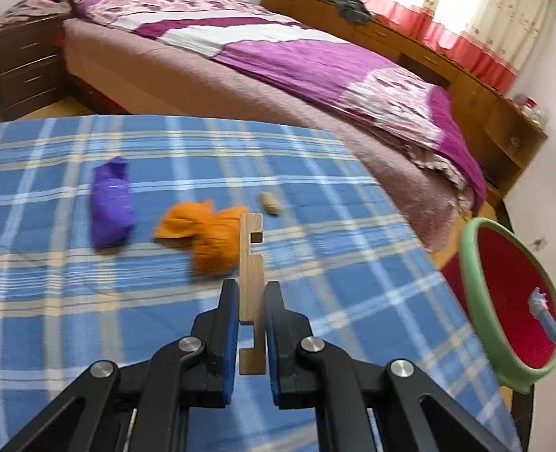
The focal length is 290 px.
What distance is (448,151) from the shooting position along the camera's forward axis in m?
0.637

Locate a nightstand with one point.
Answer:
(23, 62)

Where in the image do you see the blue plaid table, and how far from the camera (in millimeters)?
[23,280], 134 millimeters

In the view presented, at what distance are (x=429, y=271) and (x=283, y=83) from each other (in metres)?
0.665

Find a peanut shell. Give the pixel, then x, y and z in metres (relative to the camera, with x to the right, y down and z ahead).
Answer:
[270,202], at (-0.007, -0.021, 0.256)

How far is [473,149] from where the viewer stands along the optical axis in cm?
221.8

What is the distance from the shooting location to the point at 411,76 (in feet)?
5.028

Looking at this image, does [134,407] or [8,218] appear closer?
[134,407]

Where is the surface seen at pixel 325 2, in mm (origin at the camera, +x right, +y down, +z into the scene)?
(556, -2338, 2352)

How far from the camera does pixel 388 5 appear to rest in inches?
92.08

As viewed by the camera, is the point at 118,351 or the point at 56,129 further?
the point at 56,129

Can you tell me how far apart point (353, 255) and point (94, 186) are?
0.225 meters

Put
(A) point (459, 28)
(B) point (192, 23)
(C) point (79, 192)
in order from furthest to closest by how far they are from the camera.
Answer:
(A) point (459, 28) → (B) point (192, 23) → (C) point (79, 192)

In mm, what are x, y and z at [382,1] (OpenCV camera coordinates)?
(1229, -2456, 2346)

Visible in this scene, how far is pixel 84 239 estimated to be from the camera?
17.3cm

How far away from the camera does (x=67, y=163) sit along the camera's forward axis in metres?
0.212

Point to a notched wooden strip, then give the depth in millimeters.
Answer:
[251,275], 125 millimeters

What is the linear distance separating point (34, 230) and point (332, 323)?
0.234m

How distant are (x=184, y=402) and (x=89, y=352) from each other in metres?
0.111

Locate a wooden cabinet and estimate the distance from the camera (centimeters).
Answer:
(469, 94), 210.3 centimeters

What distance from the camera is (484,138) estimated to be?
2.087 metres

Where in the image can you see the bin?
(488, 280)

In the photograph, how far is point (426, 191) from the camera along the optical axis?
25.61 inches
